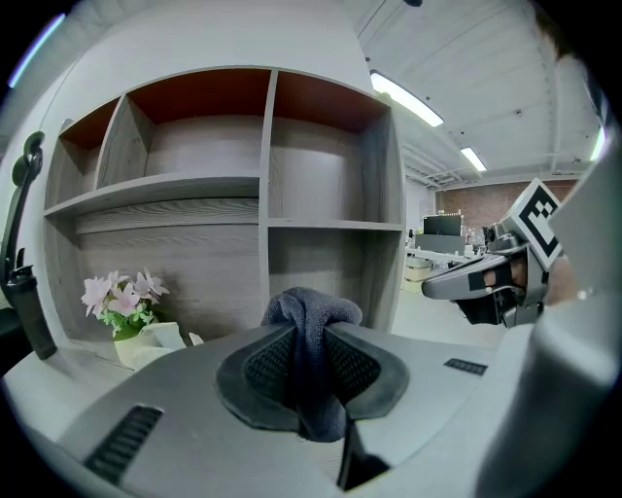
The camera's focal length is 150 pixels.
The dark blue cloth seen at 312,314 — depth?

9.2 centimetres

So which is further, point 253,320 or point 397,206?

point 253,320

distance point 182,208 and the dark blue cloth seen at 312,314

32.3 centimetres

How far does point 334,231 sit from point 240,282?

24.9 centimetres

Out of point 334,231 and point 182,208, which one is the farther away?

point 334,231

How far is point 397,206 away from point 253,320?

40.2 centimetres

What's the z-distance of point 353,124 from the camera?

29.5 centimetres

